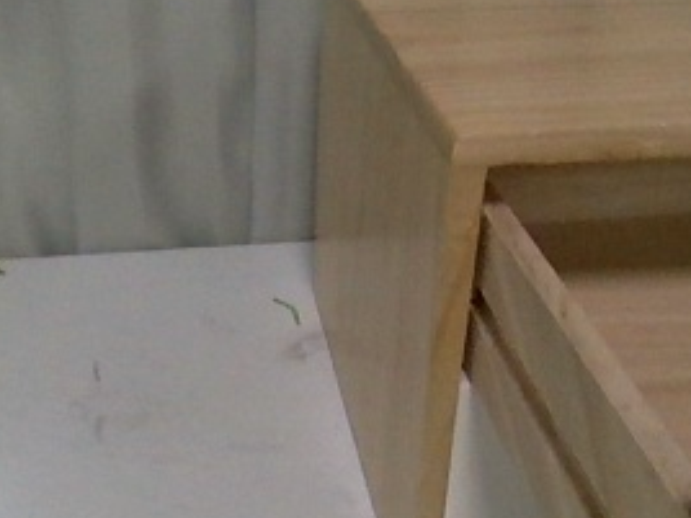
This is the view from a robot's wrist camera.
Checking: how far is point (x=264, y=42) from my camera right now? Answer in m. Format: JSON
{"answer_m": 0.598}
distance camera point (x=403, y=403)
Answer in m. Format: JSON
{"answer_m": 0.396}
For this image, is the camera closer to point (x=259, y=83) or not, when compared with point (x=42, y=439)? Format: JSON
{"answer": false}
